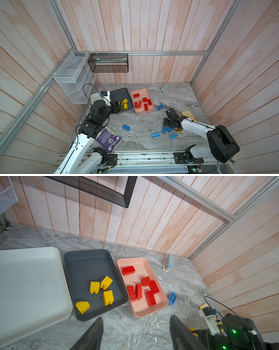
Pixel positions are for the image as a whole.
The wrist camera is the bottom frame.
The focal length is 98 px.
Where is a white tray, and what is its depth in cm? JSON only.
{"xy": [30, 274], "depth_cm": 33.6}
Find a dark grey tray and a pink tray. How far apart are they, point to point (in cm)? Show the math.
Dark grey tray: at (84, 265), depth ≈ 43.9 cm
Pink tray: at (141, 265), depth ≈ 58.3 cm
Offset across the image ≈ 26.5 cm
Depth offset = 58.3 - 43.9 = 14.4 cm
Distance = √(offset across the image² + depth offset²) = √(26.5² + 14.4²) = 30.2 cm
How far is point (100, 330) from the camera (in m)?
0.085
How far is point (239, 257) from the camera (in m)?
0.635
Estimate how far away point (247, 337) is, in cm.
26.5
